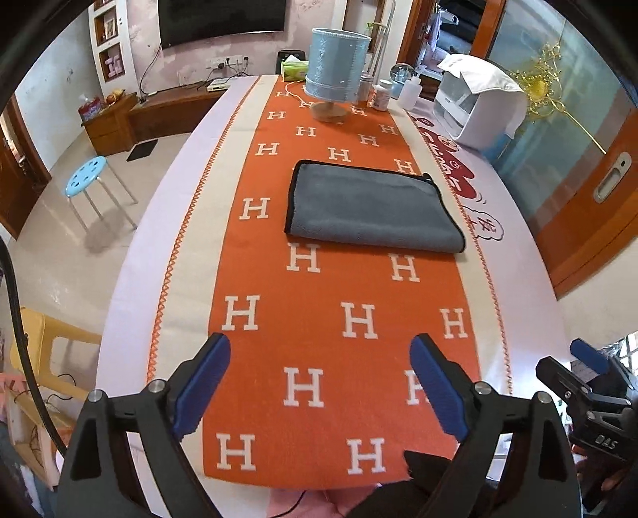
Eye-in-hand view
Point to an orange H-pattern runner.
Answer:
<319, 319>
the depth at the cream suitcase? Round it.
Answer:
I can't answer that: there isn't a cream suitcase in the photo.
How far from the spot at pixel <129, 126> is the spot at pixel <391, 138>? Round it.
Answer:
Approx. 233 cm
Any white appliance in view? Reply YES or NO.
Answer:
YES
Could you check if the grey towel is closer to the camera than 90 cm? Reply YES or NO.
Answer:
YES
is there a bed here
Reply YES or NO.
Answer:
NO
